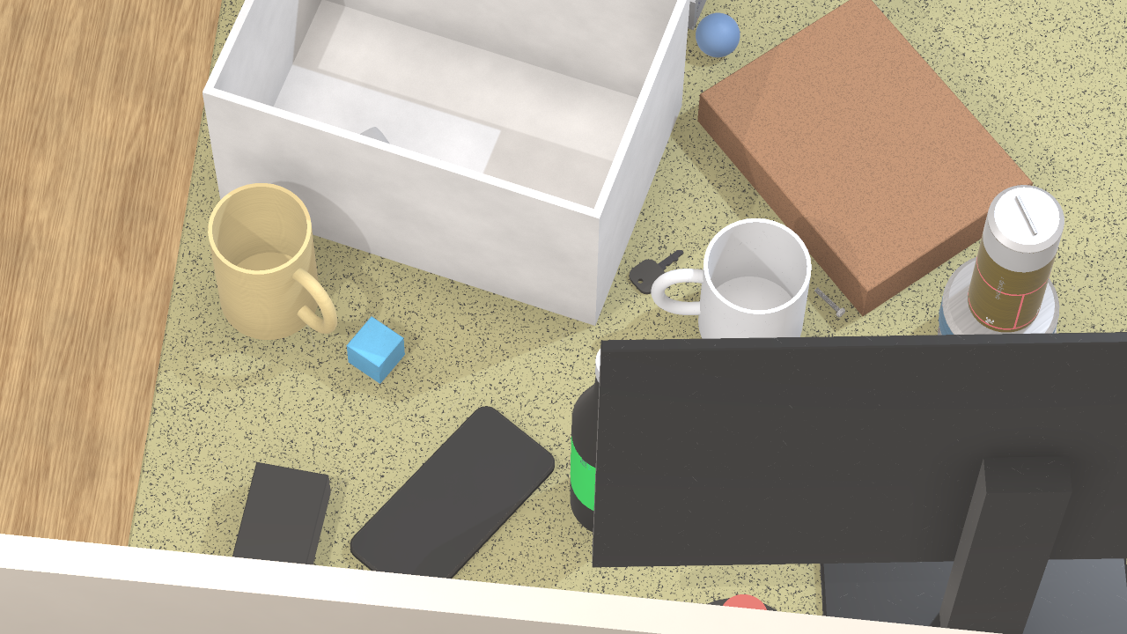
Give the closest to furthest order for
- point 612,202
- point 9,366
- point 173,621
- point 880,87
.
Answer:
point 173,621, point 612,202, point 880,87, point 9,366

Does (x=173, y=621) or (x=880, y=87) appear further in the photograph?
(x=880, y=87)

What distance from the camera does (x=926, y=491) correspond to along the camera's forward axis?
2291mm

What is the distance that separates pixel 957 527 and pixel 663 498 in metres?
0.208

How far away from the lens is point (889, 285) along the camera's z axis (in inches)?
101.53

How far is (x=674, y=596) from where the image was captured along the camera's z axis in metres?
2.496

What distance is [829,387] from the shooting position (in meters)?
2.142

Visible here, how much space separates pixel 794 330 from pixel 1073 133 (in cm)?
29.3

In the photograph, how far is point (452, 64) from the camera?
2.686 metres

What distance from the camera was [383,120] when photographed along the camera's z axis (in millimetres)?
2664

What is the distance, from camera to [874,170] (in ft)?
8.540

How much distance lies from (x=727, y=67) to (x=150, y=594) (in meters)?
0.901

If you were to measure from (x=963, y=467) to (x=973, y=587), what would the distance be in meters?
0.148

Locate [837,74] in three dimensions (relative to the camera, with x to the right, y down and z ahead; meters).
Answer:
(0.208, -0.184, 2.640)

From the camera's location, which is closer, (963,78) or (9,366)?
(963,78)

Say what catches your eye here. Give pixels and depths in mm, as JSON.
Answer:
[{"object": "key", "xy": [651, 271], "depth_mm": 2608}, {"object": "can", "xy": [1015, 259], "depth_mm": 2407}]

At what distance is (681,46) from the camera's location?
256.7 cm

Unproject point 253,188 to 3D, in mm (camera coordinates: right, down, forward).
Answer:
(-225, -93, 2521)
